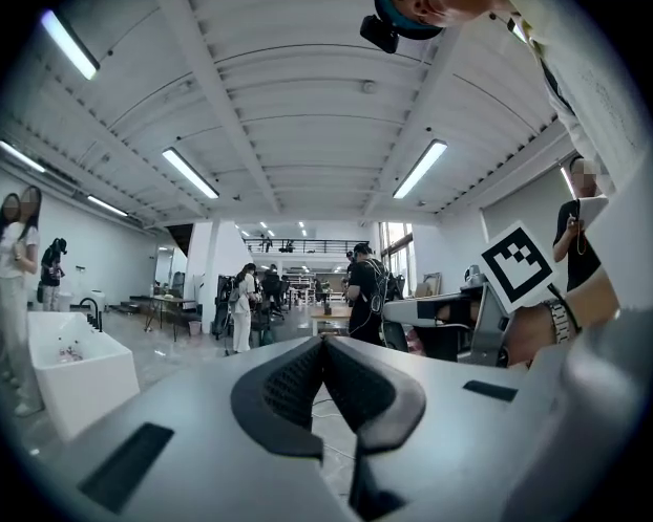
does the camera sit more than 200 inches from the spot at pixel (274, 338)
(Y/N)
N

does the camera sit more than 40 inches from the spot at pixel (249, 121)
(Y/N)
Y

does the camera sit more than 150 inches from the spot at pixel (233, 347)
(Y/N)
N

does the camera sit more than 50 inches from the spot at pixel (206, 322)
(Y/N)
Y

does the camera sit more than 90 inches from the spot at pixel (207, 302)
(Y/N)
Y

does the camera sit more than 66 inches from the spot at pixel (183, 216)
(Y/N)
Y

